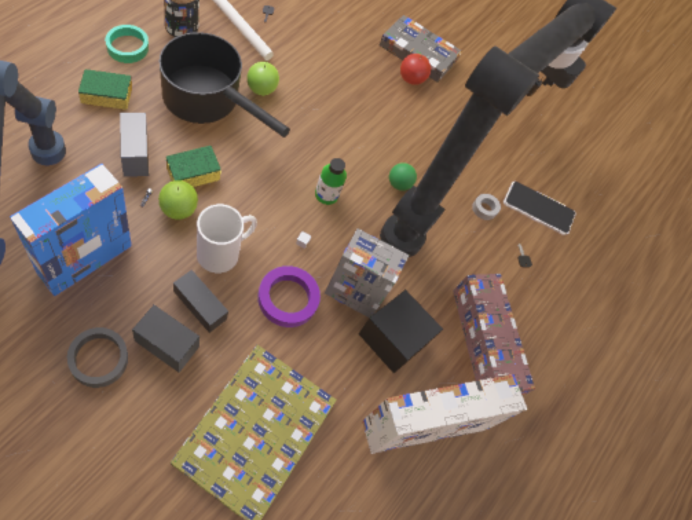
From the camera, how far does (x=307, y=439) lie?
1035 millimetres

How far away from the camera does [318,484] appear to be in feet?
3.360

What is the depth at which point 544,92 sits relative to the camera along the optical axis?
5.116 feet

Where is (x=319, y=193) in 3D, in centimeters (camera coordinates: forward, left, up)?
(125.3, 5.4, 13.4)

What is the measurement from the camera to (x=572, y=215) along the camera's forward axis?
1.392 meters

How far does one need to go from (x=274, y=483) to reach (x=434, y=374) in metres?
0.351

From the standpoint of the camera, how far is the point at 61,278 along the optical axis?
1027mm

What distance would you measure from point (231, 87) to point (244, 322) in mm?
483

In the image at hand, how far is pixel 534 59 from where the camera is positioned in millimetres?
915

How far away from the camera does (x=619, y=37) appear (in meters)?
1.713

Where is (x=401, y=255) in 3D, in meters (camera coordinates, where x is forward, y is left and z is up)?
(1.074, -0.090, 0.008)

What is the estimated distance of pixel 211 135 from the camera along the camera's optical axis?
1.290 metres

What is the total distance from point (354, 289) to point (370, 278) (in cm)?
6.4

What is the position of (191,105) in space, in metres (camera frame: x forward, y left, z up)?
(1.244, 0.314, 0.316)

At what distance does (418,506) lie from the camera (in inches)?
41.25

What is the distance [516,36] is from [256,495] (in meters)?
1.274
